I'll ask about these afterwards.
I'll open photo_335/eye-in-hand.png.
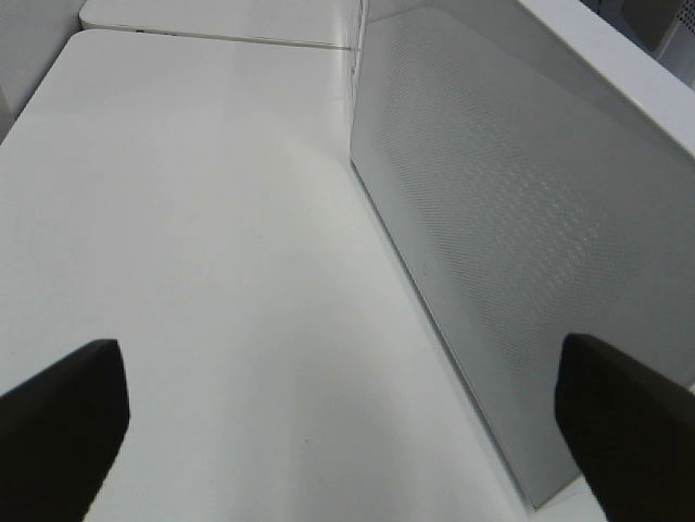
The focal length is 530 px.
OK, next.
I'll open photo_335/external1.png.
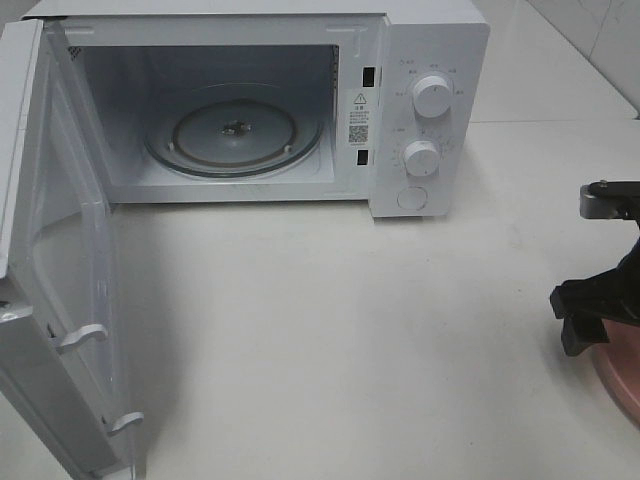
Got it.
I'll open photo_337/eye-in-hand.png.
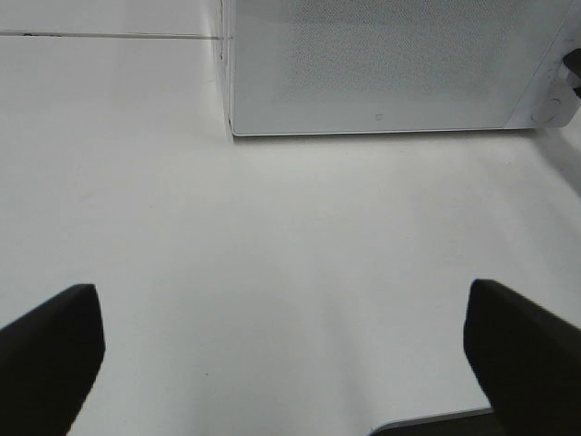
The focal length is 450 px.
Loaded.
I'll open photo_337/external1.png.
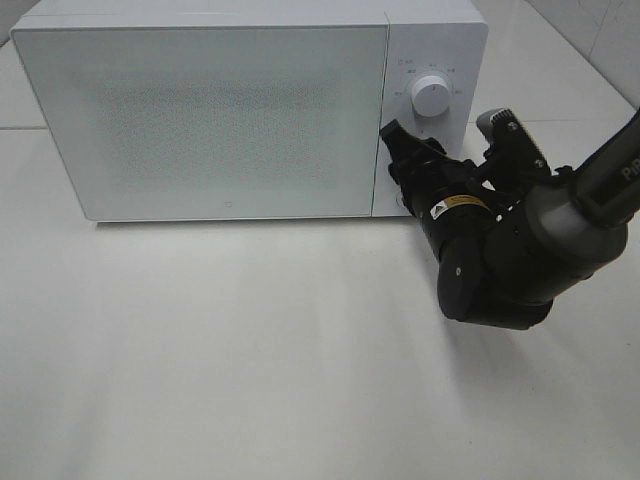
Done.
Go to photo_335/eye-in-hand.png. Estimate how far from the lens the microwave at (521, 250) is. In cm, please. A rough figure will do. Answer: The depth is 30 centimeters.
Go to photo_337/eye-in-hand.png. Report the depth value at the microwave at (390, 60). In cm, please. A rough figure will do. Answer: I'd estimate 46 centimeters.
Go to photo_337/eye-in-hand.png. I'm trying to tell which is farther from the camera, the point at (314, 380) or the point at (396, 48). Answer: The point at (396, 48).
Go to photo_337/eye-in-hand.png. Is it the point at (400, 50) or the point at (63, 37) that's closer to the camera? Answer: The point at (400, 50) is in front.
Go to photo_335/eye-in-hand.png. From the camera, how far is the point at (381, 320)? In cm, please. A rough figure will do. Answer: Depth: 42 centimeters.
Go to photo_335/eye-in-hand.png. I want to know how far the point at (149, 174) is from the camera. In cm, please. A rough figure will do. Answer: About 51 centimeters.
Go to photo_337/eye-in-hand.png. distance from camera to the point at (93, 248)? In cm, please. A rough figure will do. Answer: 42 centimeters from the camera.
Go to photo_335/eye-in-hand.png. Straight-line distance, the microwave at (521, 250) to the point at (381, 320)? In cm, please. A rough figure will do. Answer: 15 centimeters or so.
